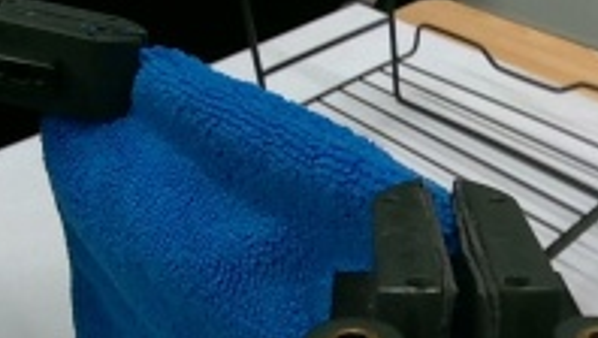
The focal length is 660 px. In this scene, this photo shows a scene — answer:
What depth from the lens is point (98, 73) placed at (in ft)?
0.602

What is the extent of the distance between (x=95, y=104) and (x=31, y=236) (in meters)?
0.247

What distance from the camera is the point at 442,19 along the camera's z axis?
0.615 m

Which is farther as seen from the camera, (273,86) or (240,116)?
(273,86)

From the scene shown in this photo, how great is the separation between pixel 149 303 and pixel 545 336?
0.410ft

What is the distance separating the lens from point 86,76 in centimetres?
18.4

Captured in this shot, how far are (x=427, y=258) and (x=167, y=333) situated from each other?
0.111m

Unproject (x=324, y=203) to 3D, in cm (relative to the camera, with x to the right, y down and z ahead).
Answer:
(0.6, 0.7, 13.9)

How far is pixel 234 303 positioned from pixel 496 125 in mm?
317

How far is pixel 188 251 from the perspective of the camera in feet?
0.535

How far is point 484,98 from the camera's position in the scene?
0.460 meters

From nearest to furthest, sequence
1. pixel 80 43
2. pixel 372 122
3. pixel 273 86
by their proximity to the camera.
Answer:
pixel 80 43, pixel 372 122, pixel 273 86

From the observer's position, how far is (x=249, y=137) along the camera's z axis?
0.523ft

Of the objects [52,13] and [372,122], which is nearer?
[52,13]

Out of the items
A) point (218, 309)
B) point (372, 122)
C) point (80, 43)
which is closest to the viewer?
point (218, 309)

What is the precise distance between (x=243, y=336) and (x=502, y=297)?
0.297ft

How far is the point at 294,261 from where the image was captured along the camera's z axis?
0.494 feet

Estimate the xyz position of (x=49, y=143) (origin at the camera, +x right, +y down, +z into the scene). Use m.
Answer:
(-0.071, -0.007, 0.200)

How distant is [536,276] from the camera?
0.075m

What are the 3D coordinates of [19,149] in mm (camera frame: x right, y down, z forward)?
(-196, -13, 493)

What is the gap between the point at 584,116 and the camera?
42.2 centimetres

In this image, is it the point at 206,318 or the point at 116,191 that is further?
the point at 116,191

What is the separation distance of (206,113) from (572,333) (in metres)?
0.120
